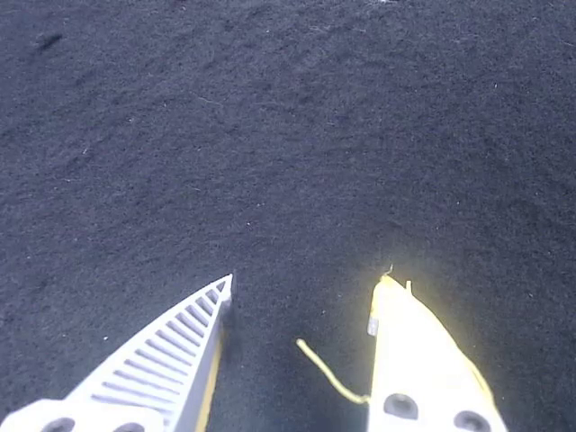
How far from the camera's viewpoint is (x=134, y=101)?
200mm

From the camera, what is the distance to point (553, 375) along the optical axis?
0.580ft

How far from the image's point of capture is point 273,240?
0.604 feet

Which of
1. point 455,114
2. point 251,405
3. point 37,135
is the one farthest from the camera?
point 455,114

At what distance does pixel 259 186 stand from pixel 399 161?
72 mm

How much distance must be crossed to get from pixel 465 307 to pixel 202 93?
0.16 meters

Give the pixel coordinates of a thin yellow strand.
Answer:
[325,373]

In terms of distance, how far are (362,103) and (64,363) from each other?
0.18 meters

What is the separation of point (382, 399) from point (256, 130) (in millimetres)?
146

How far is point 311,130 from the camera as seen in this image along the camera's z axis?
0.674 feet

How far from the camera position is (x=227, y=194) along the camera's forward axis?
189mm

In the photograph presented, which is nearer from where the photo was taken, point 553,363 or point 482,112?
point 553,363

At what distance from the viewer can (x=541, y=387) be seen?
0.17 meters

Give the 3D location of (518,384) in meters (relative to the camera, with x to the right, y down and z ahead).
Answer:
(0.103, 0.074, 0.174)

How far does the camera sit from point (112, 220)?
0.18m

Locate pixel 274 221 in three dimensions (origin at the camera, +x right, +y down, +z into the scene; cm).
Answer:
(-0.1, 0.5, 18.7)

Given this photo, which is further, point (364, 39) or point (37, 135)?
point (364, 39)

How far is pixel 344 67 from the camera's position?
22.0 cm
